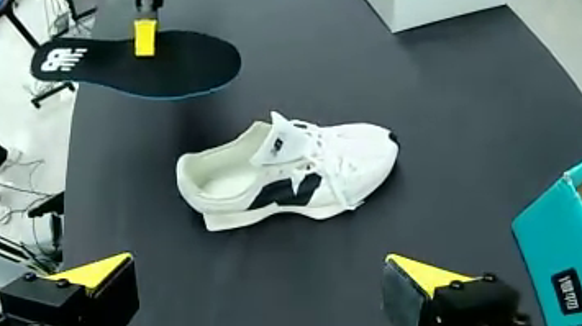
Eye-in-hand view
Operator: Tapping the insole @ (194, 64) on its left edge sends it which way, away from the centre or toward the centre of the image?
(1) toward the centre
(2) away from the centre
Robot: 1
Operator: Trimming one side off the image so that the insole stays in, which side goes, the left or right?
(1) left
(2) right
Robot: 2
